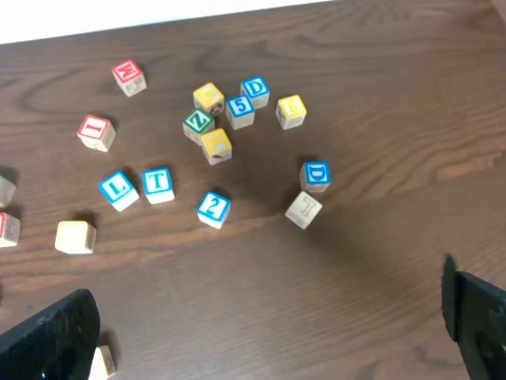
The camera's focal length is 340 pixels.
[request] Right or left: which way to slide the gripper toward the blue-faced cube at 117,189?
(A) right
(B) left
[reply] B
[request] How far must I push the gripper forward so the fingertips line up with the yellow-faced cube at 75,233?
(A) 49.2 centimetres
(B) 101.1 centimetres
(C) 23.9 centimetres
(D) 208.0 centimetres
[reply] C
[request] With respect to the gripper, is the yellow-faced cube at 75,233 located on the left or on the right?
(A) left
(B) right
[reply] A
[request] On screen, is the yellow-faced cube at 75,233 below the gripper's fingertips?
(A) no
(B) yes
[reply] A
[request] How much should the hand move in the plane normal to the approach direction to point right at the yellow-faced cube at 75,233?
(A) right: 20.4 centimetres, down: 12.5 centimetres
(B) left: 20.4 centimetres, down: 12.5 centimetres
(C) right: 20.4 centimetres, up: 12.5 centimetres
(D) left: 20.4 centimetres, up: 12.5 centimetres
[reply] B
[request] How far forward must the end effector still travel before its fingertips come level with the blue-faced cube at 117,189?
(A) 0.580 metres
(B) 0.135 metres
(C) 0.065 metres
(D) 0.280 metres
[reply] D
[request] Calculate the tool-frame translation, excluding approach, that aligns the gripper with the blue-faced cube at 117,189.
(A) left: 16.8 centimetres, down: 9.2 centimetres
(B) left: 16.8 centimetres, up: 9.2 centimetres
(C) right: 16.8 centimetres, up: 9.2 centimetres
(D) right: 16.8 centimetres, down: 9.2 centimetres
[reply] A
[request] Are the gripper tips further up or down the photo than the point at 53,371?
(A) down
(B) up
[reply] B
